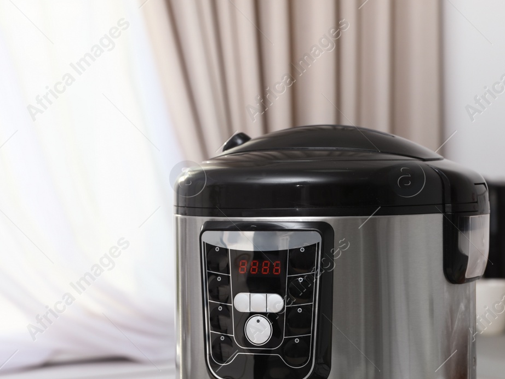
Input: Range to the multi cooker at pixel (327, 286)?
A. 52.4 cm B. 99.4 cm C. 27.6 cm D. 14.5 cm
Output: B
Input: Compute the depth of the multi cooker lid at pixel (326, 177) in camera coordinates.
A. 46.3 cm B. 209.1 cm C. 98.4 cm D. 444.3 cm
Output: C
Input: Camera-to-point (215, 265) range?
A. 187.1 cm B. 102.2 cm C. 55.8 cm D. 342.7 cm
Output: B
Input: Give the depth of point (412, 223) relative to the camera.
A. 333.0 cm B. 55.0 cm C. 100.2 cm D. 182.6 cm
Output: C
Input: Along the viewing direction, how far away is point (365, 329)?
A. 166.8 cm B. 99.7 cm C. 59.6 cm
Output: B
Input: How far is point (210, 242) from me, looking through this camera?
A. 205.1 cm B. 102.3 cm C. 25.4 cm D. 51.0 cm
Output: B
